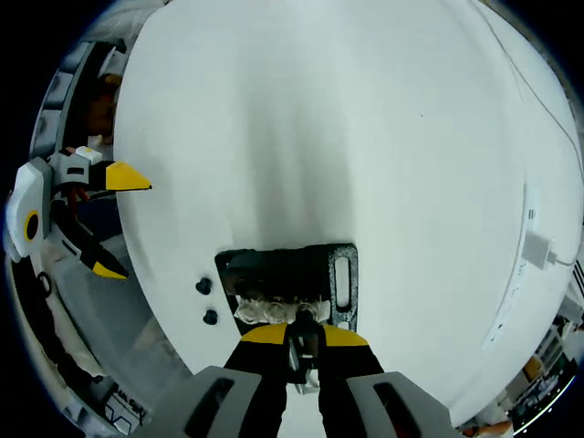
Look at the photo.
sensor-to-pixel [406, 221] distance: 16 centimeters.
sensor-to-vials at pixel [271, 311] distance: 13 centimeters.
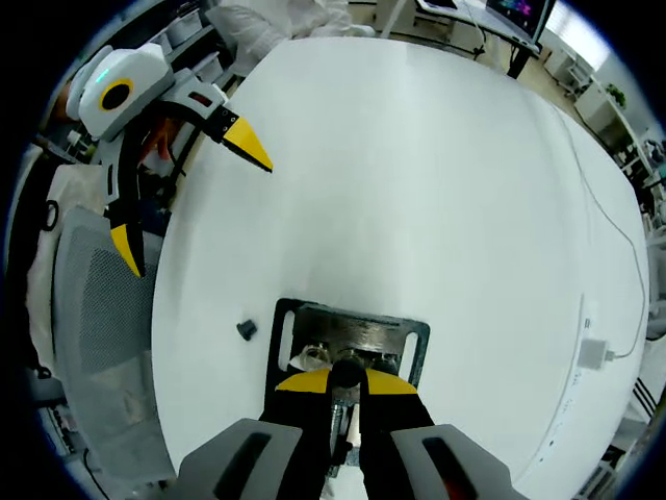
sensor-to-pixel [439, 279] distance: 19 centimeters.
sensor-to-dark stopper at pixel [349, 369] distance: 12 centimeters.
